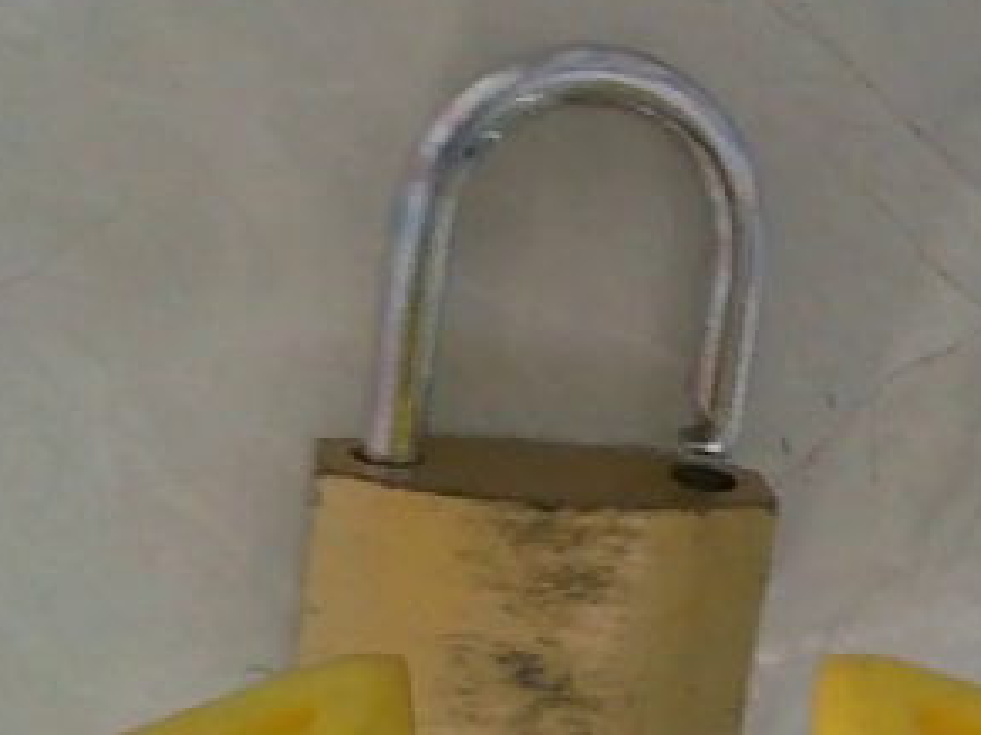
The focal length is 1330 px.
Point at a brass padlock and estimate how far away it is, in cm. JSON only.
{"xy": [568, 591], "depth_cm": 12.9}
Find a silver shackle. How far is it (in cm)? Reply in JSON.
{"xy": [618, 79], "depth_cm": 14.0}
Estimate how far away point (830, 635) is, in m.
0.15
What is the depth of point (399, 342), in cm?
13.9
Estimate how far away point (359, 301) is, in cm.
13.9
